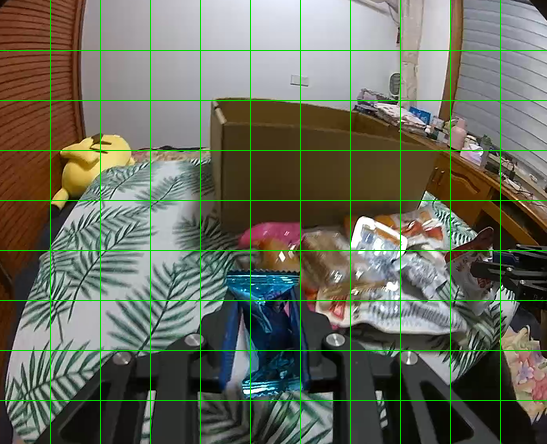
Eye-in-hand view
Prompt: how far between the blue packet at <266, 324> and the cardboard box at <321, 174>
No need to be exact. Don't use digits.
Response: nineteen centimetres

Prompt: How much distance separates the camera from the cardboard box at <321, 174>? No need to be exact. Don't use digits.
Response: twenty-six centimetres

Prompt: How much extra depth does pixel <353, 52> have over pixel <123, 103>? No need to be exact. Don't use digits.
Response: twenty-five centimetres

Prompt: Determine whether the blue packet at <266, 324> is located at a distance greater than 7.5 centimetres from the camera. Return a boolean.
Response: true

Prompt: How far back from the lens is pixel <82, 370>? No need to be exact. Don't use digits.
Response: eleven centimetres

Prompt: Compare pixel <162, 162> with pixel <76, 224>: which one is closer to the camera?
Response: pixel <76, 224>

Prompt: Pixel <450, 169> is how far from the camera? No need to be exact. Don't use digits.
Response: one hundred twenty-two centimetres

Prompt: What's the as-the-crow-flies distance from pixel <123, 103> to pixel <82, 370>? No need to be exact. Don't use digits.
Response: two hundred eleven centimetres

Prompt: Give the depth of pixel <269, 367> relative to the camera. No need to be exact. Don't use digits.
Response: ten centimetres

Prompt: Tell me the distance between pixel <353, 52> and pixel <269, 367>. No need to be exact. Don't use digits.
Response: two hundred fifty-two centimetres

